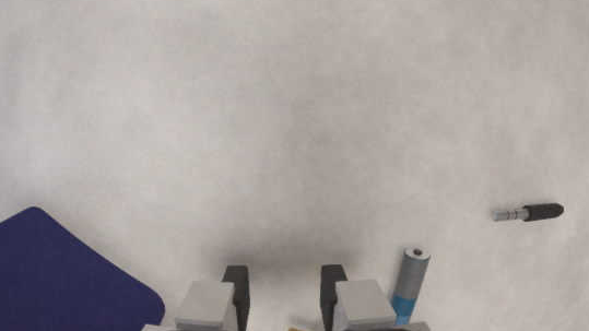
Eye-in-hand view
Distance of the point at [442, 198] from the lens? Around 14.3cm.
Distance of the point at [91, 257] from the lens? Around 12.6cm.
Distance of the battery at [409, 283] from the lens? Around 13.6cm.
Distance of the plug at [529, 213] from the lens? Around 14.3cm.
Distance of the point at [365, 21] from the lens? Around 12.2cm.
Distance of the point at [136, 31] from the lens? Around 11.3cm.
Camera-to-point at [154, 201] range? Around 13.0cm.
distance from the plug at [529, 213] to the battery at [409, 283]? Around 9.0cm.
